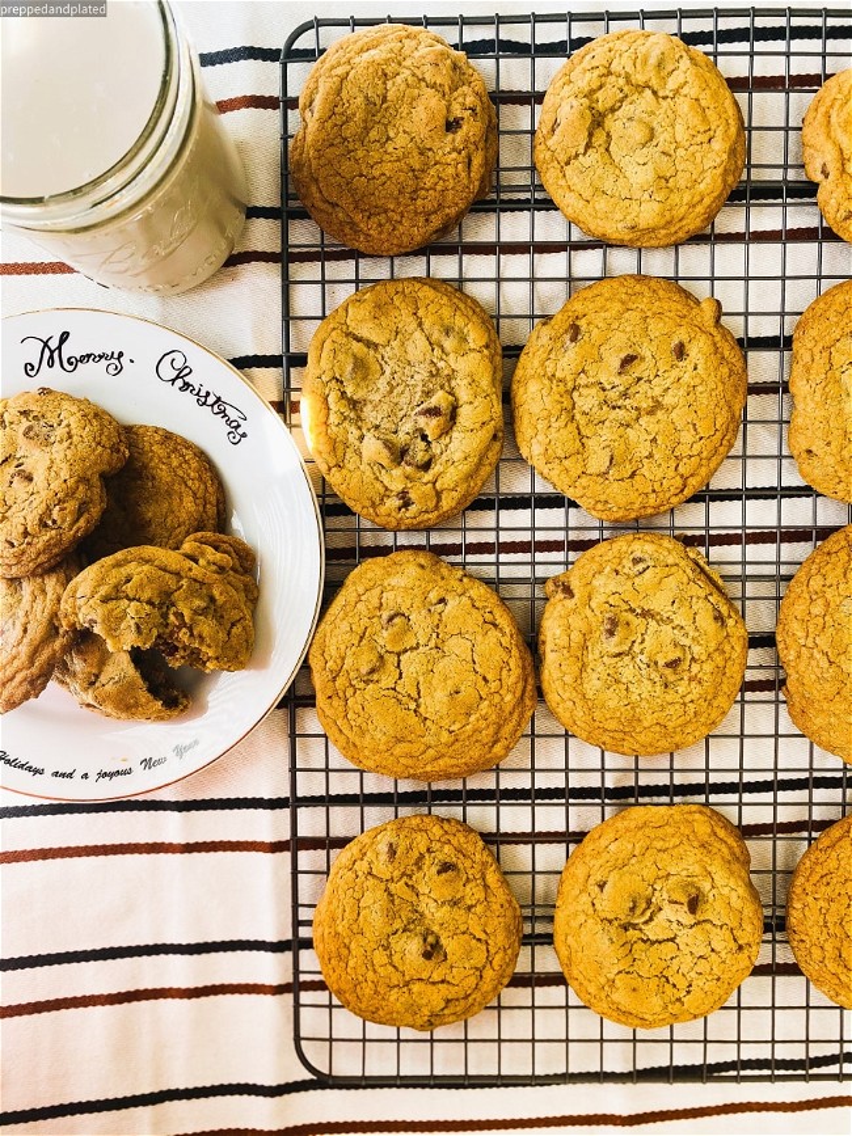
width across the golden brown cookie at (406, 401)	7.3 centimeters
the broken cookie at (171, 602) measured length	6.5 centimeters
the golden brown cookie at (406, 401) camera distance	42.5 centimeters
